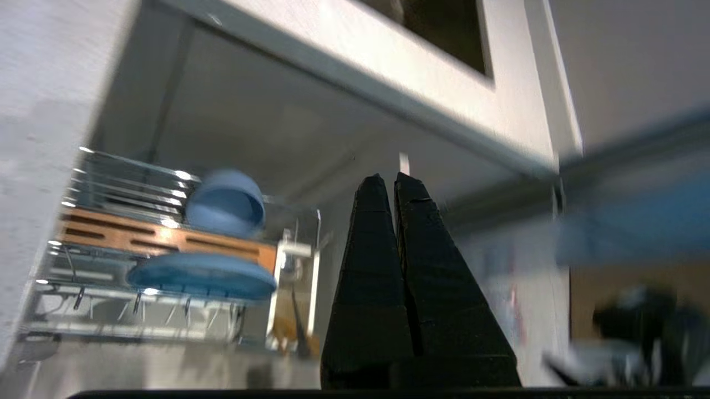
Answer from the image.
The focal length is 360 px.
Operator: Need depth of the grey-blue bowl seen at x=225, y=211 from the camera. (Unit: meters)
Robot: roughly 0.547 meters
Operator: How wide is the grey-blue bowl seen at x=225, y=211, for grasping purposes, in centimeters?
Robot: roughly 10.0 centimeters
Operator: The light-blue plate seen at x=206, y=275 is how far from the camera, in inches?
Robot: roughly 17.4 inches
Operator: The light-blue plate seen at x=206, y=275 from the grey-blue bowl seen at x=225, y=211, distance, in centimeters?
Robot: roughly 13.0 centimeters
